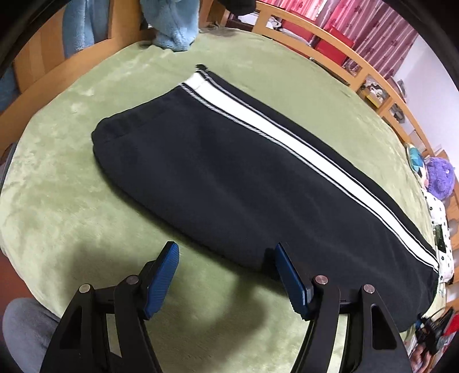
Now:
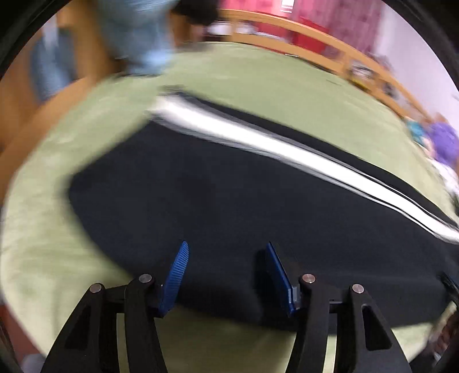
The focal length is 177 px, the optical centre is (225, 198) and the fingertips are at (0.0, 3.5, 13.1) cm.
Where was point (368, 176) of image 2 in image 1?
[358, 182]
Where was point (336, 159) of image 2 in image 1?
[332, 161]
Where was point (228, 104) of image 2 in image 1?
[244, 91]
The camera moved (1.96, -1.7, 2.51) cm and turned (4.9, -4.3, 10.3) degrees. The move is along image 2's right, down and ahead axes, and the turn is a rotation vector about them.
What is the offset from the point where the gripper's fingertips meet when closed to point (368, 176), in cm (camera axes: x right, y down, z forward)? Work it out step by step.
Match in image 1: (358, 182)
Lens distortion: too large to triangulate
Depth: about 19.8 cm
Right of the camera: about 21.2 cm
Down from the camera: about -3.3 cm
From the fingertips = (right, down, depth) - fingertips = (21.2, -3.3, 19.8) - (0.0, 3.5, 13.1) = (21.2, -6.8, 6.7) cm
Between the fingers? no
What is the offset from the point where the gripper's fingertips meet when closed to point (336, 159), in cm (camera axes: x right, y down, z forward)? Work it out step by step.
Match in image 1: (332, 161)
Lens distortion: too large to triangulate
Depth: about 20.6 cm
Right of the camera: about 15.3 cm
Down from the camera: about -5.4 cm
From the fingertips = (right, down, depth) - fingertips = (15.3, -5.4, 20.6) - (0.0, 3.5, 13.1) = (15.3, -8.9, 7.5) cm
Between the fingers? no
